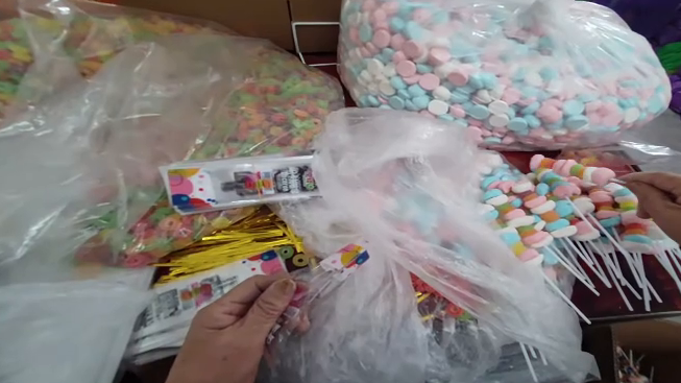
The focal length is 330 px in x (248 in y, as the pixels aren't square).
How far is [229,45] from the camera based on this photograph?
1.840 feet

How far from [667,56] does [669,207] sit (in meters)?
2.396

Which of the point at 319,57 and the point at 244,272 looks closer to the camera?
the point at 244,272

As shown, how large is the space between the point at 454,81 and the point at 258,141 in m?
0.267

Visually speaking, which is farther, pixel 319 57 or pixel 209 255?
pixel 319 57

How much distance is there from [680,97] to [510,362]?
6.951ft

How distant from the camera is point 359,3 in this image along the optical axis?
412mm

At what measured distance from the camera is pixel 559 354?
26.3 cm

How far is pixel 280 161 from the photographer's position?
362 mm

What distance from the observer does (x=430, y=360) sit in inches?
11.54

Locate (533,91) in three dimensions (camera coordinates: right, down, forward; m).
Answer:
(0.236, -0.164, 0.354)

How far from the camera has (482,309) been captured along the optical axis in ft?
0.903

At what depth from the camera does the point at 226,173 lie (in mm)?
360

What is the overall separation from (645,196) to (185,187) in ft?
1.426

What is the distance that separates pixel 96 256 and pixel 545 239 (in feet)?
1.426

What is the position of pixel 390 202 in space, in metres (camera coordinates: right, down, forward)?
(0.048, 0.013, 0.300)

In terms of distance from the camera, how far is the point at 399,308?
0.952ft

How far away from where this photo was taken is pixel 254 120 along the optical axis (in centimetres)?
45.9

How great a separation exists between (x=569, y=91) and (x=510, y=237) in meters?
0.252

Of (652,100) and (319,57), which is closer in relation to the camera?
(652,100)

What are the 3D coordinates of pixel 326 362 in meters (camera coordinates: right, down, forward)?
(-0.007, 0.178, 0.276)
